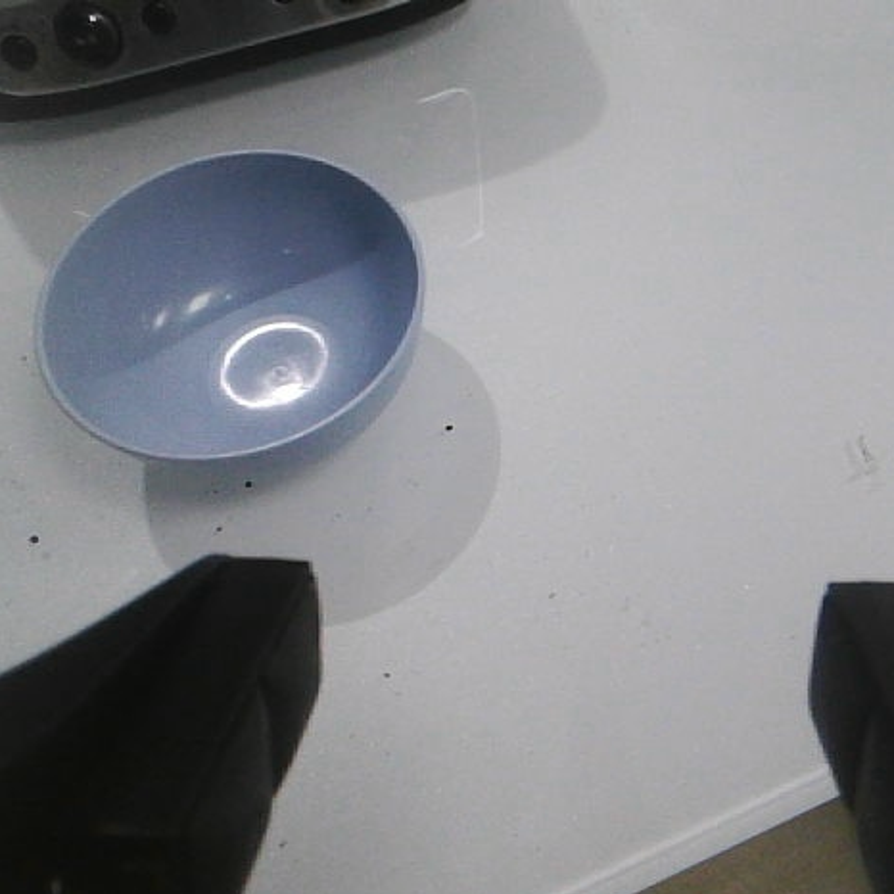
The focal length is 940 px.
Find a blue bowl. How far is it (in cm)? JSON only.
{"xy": [231, 307], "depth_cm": 39.3}
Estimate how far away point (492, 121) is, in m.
0.454
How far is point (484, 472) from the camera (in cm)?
36.4
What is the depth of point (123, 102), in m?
0.448
